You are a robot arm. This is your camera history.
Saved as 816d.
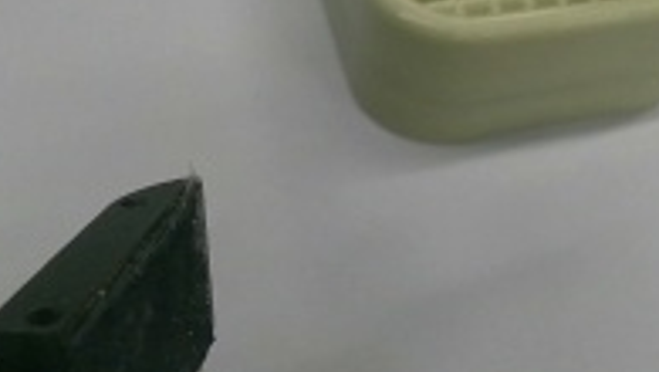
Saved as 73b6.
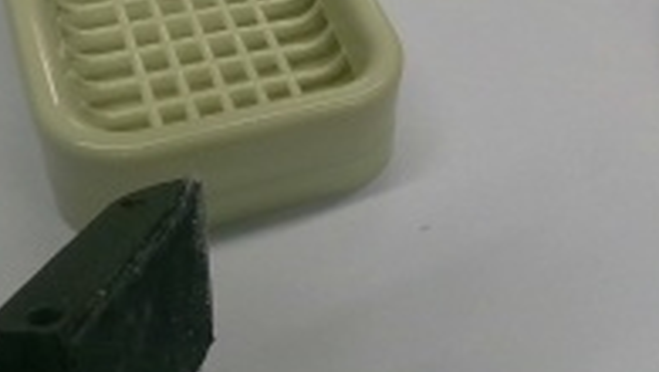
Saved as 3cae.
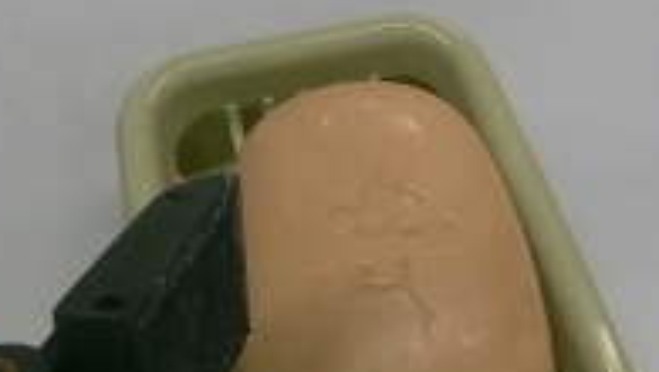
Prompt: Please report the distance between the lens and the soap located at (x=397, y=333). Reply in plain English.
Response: In this image, the depth of the soap located at (x=397, y=333) is roughly 4.7 inches.

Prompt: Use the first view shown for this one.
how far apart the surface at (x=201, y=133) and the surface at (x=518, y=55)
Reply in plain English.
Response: In the real scene, the surface at (x=201, y=133) and the surface at (x=518, y=55) are separated by 2.8 inches, point to point.

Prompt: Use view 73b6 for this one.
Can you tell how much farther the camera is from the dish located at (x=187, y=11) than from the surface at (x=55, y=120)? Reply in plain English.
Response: Measured from the camera, the dish located at (x=187, y=11) sits behind the surface at (x=55, y=120) by 1.6 inches.

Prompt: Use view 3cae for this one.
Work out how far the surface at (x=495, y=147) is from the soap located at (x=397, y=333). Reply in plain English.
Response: In the real scene, the surface at (x=495, y=147) and the soap located at (x=397, y=333) are separated by 2.1 inches, point to point.

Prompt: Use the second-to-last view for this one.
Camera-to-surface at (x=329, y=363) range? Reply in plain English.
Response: Relative to the camera, the surface at (x=329, y=363) sits at a depth of 6.3 inches.

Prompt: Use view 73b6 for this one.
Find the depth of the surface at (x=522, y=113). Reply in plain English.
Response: The range from the camera to the surface at (x=522, y=113) is 8.2 inches.

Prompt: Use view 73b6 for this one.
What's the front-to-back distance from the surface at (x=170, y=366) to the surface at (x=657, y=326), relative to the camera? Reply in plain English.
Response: Seen from the camera, the surface at (x=657, y=326) lies further off than the surface at (x=170, y=366) by about 3.3 inches.

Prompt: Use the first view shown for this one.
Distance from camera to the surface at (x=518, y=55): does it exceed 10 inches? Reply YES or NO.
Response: NO

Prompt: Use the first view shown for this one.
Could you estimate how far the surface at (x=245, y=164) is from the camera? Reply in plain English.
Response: The distance from the camera to the surface at (x=245, y=164) comes out to 6.4 inches.

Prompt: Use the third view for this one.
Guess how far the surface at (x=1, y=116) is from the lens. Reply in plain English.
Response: The depth of the surface at (x=1, y=116) is 7.9 inches.

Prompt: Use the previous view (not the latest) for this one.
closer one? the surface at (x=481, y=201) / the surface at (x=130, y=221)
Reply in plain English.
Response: Of the surface at (x=481, y=201) and the surface at (x=130, y=221), the one in front from the camera's view is the surface at (x=130, y=221).

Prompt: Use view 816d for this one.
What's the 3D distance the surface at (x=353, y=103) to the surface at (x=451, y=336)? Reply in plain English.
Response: Going straight from the surface at (x=353, y=103) to the surface at (x=451, y=336) covers 2.4 inches.

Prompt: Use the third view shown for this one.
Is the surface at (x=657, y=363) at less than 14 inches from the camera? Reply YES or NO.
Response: YES

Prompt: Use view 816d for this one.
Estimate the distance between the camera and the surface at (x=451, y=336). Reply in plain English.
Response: The surface at (x=451, y=336) appears at a camera distance of 5.5 inches.

